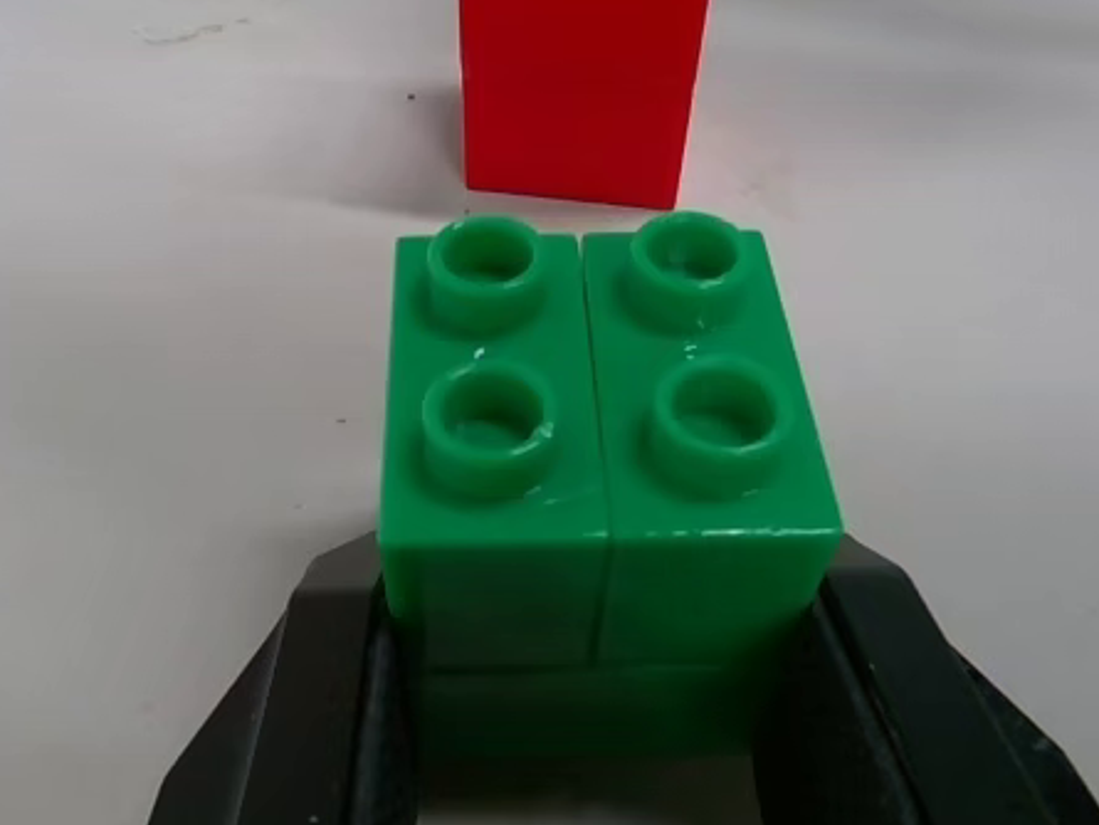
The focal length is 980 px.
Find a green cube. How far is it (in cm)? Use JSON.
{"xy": [492, 487], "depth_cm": 7.0}
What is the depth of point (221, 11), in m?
0.174
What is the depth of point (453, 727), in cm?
9.0
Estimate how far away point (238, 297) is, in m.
0.130
